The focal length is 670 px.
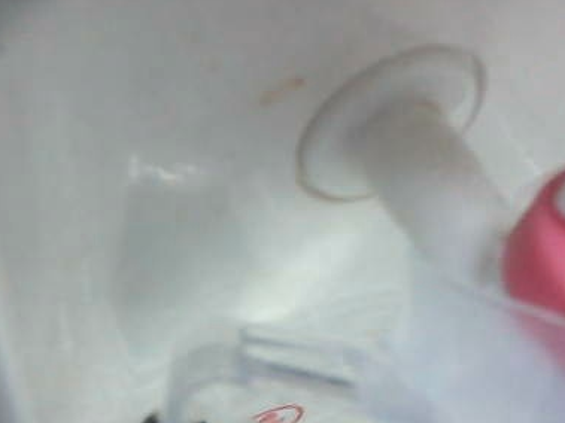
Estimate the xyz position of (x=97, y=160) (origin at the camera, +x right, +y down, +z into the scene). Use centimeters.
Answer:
(-2.5, -0.7, 8.9)

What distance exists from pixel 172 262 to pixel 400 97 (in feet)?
0.149

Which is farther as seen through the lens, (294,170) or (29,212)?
(294,170)

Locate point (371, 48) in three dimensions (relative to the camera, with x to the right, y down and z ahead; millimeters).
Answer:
(13, -24, 98)

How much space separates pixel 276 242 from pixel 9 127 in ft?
0.184

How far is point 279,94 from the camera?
0.096 metres

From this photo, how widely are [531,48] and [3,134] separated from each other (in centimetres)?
8.4

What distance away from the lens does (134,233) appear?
102mm

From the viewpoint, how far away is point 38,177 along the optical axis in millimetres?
84

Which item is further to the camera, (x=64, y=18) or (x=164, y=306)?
(x=164, y=306)

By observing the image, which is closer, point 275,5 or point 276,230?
point 275,5

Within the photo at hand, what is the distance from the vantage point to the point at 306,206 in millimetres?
119

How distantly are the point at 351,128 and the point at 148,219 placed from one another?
35mm

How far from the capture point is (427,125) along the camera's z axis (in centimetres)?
10.9

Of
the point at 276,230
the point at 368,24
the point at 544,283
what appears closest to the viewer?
the point at 544,283

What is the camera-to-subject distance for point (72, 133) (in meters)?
0.084

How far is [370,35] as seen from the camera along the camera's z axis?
0.096 m

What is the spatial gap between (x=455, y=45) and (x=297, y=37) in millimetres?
29

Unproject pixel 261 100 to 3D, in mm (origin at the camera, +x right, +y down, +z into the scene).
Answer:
(-3, -16, 96)

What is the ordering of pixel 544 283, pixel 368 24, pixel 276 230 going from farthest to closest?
pixel 276 230, pixel 368 24, pixel 544 283

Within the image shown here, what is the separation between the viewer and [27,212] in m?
0.086

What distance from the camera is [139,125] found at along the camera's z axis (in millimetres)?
89
